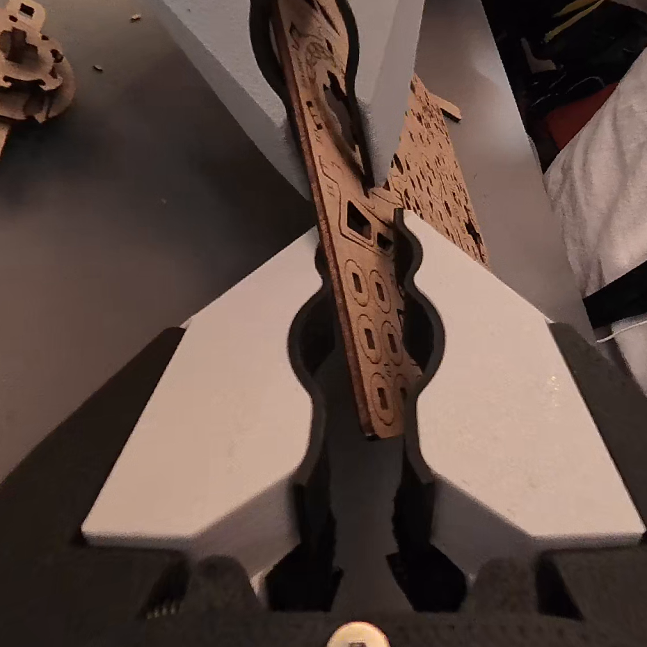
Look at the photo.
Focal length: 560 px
<question>What's the distance to point (505, 133) from the camera position?
(1) 0.17 m
(2) 0.69 m
(3) 0.34 m
(4) 1.39 m</question>
<answer>(3)</answer>
<question>how far away is point (370, 563) from the camera in this shot
(1) 0.11 m
(2) 0.18 m</question>
<answer>(2)</answer>
<question>Depth-wise, point (464, 286) or point (644, 584): which comes first?
(1) point (464, 286)
(2) point (644, 584)</question>
<answer>(2)</answer>
